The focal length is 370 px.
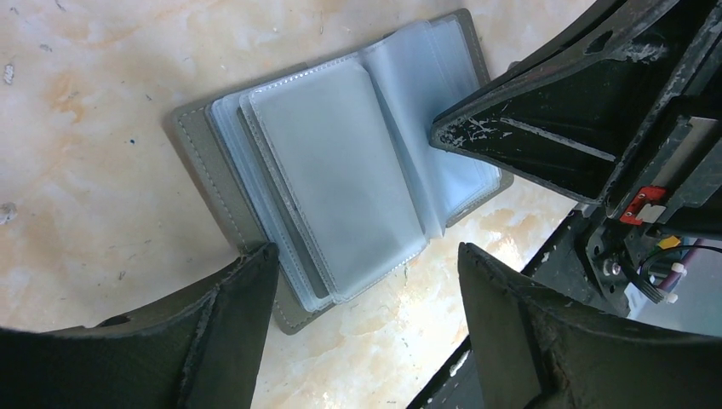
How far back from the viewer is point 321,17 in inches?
6.30

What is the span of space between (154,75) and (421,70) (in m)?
0.114

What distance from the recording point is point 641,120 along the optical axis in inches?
4.98

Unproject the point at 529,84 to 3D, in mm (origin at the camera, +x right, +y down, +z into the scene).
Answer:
(63, -46, 141)

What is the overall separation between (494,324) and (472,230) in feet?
0.378

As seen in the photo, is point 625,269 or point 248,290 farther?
point 625,269

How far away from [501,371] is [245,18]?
154mm

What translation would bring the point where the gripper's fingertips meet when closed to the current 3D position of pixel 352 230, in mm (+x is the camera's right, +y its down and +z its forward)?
(-6, -8, 13)

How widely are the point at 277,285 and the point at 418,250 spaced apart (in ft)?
0.233

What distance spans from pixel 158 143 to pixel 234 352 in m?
0.082

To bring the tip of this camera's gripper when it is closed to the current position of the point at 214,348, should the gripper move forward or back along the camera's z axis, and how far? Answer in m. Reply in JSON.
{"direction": "back", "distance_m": 0.062}

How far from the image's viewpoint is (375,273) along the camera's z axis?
0.171 metres

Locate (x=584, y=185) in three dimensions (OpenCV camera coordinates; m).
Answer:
(0.093, -0.008, 0.156)

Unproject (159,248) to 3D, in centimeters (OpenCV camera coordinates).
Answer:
(-7.8, 1.6, 13.7)

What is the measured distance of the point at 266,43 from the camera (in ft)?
0.491

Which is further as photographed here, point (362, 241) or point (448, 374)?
point (448, 374)

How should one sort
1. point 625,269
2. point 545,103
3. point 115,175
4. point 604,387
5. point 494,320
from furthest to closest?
1. point 625,269
2. point 545,103
3. point 115,175
4. point 494,320
5. point 604,387

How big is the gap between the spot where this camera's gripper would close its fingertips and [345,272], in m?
0.020

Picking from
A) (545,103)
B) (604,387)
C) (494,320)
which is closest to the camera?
(604,387)

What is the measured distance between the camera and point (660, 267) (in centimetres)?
33.6

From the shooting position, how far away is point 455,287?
0.701ft

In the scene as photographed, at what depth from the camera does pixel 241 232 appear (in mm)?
148

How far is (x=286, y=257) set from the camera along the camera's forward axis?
0.154 meters

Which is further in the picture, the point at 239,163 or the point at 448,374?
the point at 448,374

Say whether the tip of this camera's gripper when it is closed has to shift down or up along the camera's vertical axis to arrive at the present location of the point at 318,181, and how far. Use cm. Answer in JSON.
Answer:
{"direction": "up", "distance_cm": 2.9}

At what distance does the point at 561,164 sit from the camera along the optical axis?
16.2cm

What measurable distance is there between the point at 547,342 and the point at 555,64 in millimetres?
105
